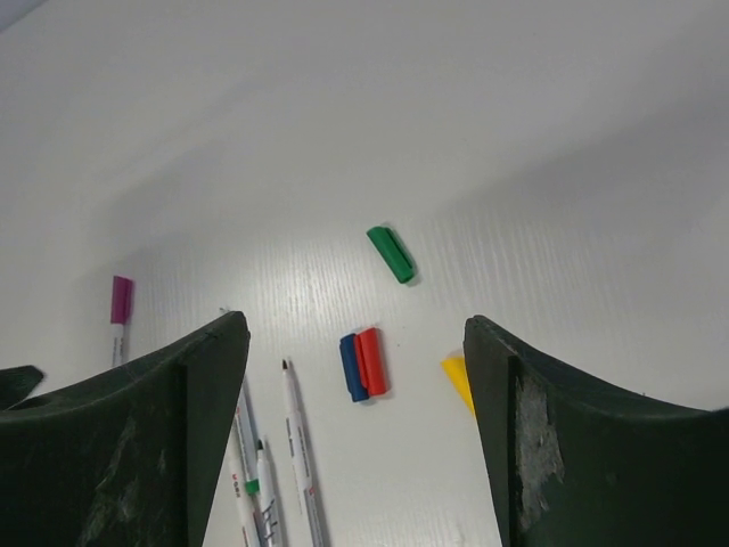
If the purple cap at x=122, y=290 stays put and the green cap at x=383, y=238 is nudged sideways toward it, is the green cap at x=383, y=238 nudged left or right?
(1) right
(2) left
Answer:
2
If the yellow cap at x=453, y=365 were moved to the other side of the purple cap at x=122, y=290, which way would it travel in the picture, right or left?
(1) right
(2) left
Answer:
2
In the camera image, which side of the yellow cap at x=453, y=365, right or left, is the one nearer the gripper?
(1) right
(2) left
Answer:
2
